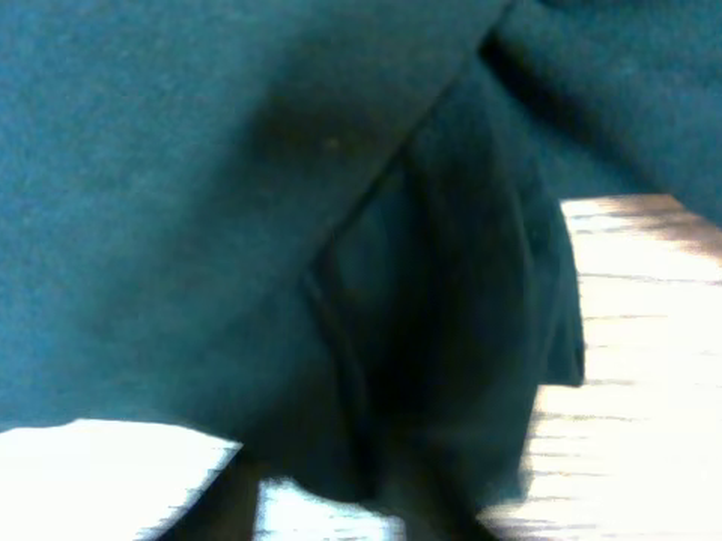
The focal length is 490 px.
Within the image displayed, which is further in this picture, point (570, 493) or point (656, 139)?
point (570, 493)

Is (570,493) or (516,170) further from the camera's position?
(570,493)

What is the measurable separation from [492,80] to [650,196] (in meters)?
0.05

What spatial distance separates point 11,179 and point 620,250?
14.0 centimetres

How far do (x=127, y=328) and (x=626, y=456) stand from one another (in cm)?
12.7

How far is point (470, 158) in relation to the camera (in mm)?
103

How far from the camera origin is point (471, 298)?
108 mm

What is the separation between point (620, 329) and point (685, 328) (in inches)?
0.59

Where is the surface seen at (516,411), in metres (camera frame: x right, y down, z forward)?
(0.036, 0.033, 0.116)

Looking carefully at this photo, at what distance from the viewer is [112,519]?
0.13 m

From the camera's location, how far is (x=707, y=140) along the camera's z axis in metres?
0.10

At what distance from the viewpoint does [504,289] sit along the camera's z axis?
0.11m

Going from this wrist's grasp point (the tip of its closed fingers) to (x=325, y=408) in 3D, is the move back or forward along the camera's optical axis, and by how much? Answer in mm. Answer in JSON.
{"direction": "forward", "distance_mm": 22}

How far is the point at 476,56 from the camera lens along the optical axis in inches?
3.97

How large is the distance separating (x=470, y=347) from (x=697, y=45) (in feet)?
0.25

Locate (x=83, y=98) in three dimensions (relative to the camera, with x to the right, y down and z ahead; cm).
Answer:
(-6.1, -3.8, 10.2)

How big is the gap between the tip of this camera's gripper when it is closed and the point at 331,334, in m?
0.03

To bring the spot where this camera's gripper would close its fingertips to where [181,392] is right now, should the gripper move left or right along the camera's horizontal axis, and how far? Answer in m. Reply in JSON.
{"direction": "left", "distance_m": 0.037}

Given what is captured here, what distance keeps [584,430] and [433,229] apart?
0.215 ft

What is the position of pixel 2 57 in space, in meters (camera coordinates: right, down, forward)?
(-0.078, -0.046, 0.100)

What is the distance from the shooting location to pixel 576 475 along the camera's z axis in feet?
0.42

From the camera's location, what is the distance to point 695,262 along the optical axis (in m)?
0.12

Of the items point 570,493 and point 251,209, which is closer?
point 251,209

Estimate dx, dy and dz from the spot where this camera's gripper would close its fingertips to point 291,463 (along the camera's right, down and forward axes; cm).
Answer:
(-1.0, 1.3, 2.4)

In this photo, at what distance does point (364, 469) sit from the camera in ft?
0.40
